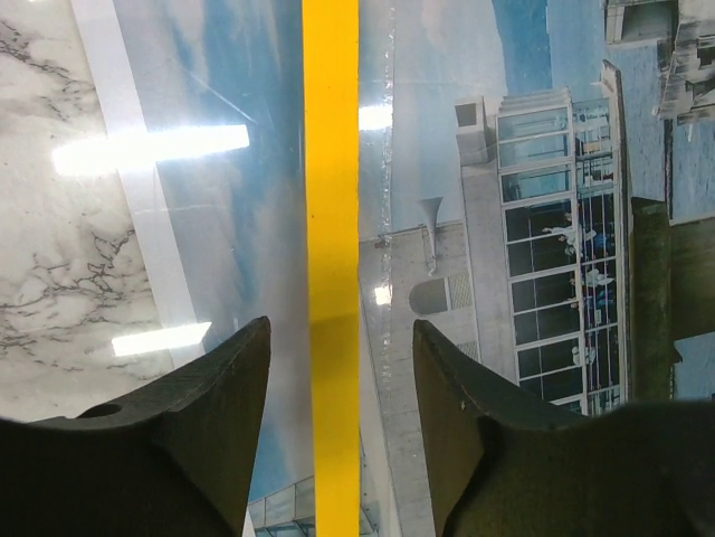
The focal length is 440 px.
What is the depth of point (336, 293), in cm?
17.6
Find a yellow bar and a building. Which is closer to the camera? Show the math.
Yellow bar: pixel (331, 22), depth ≈ 15.7 cm
Building: pixel (522, 282), depth ≈ 21.3 cm
Compare the depths: 15.7 < 21.3
Closer to the camera: yellow bar
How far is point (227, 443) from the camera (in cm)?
9.9
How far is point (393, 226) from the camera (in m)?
0.196
